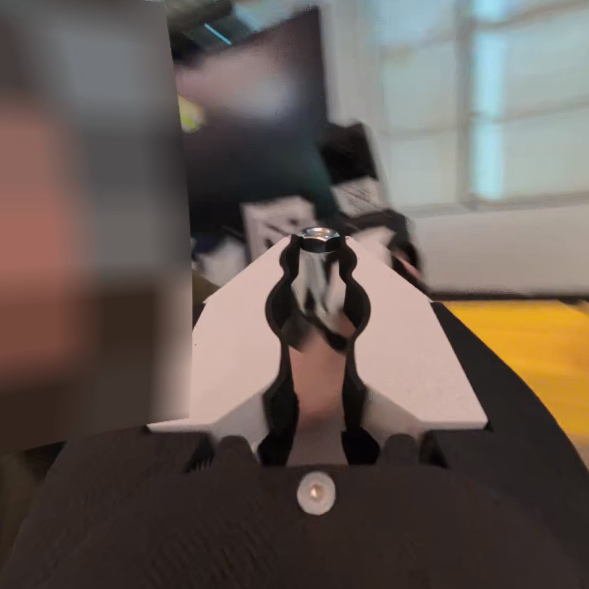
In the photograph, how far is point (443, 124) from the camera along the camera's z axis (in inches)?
97.39

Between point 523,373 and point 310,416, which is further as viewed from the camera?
point 310,416

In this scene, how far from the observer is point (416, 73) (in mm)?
2440

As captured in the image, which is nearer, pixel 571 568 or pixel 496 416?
pixel 571 568

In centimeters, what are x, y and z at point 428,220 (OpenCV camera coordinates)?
(116.9, -64.7, 270.8)

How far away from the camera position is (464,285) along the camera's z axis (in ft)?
9.022

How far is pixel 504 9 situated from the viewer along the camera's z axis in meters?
2.060

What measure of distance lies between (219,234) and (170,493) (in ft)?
6.244

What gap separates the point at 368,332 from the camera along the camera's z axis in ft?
0.273

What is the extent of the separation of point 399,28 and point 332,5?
57.4 centimetres

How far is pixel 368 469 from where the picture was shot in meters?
0.055

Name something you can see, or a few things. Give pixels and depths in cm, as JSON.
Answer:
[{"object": "nut", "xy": [318, 238], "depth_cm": 13.8}]

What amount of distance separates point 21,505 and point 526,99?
3160 millimetres

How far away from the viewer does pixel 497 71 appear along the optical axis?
220.3 centimetres

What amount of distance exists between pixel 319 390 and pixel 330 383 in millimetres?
21

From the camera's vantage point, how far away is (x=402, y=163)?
2.716m

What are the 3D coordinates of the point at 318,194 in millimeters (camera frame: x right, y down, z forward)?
(119, -482, 1519)
